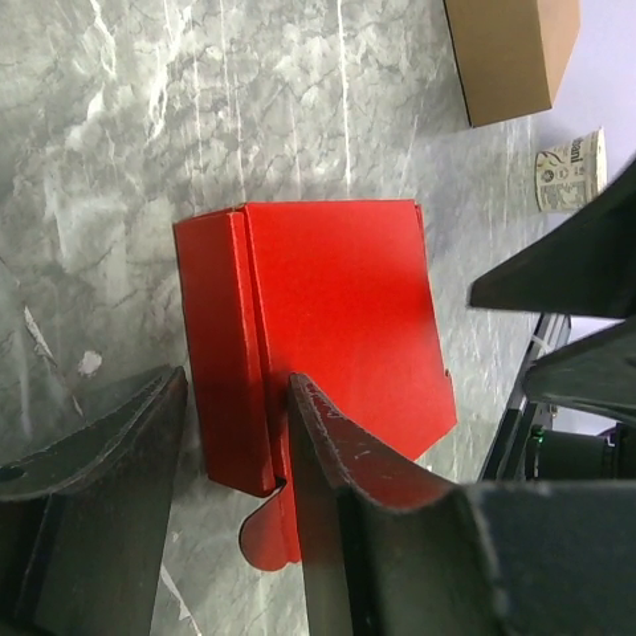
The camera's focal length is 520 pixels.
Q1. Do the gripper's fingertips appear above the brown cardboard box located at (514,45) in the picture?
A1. No

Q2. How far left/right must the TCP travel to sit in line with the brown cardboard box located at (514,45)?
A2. Right by 0.166 m

